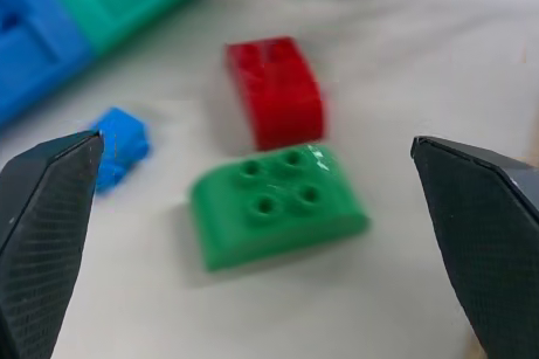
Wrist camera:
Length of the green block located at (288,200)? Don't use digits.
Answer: two inches
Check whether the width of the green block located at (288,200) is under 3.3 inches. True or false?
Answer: true
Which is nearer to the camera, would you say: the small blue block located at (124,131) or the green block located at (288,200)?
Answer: the green block
